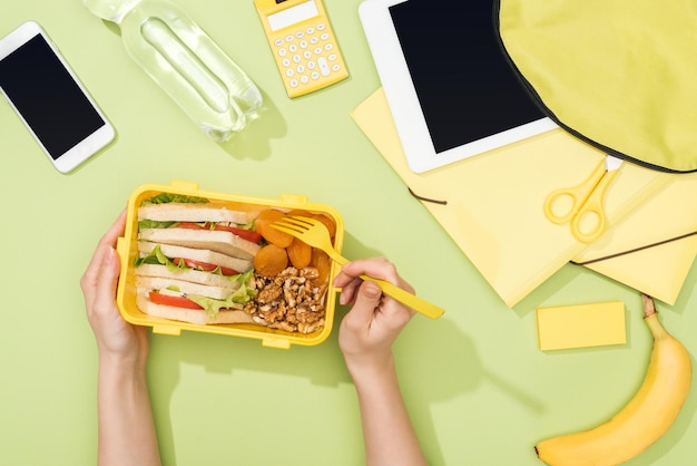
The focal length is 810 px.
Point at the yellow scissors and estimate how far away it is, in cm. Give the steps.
Position in the image: (583, 202)
Edge pixels: (570, 226), (616, 157)
Span in the image = √((616 - 570)² + (226 - 157)²) = 83 px
Real span ≈ 8.1 cm
Depth = focal length × real span / span in the image = 810 × 8.1 / 83 = 79.0 cm
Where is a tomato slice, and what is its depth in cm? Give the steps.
Position in the image: (225, 229)
Edge pixels: (179, 223), (261, 236)
Span in the image = √((261 - 179)² + (236 - 223)²) = 83 px
Real span ≈ 7.9 cm
Depth = focal length × real span / span in the image = 810 × 7.9 / 83 = 77.1 cm
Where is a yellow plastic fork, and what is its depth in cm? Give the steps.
Position in the image: (324, 242)
Edge pixels: (284, 217), (440, 316)
Span in the image = √((440 - 284)² + (316 - 217)²) = 185 px
Real span ≈ 16.9 cm
Depth = focal length × real span / span in the image = 810 × 16.9 / 185 = 74.0 cm
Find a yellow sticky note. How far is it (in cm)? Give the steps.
Position in the image: (581, 326)
Edge pixels: (538, 330), (624, 321)
Span in the image = √((624 - 538)² + (330 - 321)²) = 86 px
Real span ≈ 8.7 cm
Depth = focal length × real span / span in the image = 810 × 8.7 / 86 = 81.9 cm
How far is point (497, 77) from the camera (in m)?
0.795
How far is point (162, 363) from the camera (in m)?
0.827
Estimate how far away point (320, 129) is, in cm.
81.9
